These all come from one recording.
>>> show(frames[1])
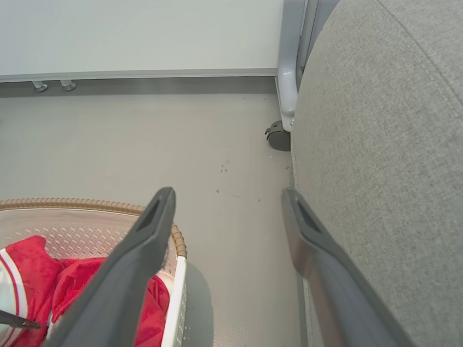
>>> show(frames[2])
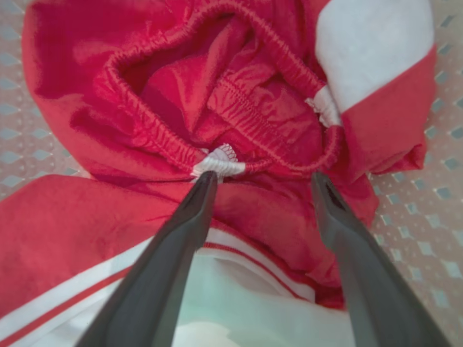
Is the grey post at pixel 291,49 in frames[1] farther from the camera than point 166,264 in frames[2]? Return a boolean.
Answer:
true
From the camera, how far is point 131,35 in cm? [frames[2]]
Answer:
12.0 centimeters
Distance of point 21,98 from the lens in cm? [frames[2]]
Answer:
12.0 centimeters
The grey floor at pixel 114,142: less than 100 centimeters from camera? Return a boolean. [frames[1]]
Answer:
true
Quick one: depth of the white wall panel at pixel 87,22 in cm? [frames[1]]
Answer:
55.3 centimeters
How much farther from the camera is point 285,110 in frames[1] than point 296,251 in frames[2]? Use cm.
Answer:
41.2 centimeters
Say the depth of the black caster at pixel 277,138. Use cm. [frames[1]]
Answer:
54.5 centimeters
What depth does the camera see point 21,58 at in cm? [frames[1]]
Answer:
61.3 centimeters
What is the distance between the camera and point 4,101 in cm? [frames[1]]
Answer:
71.3 centimeters
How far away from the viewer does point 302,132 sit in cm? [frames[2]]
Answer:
12.5 centimeters
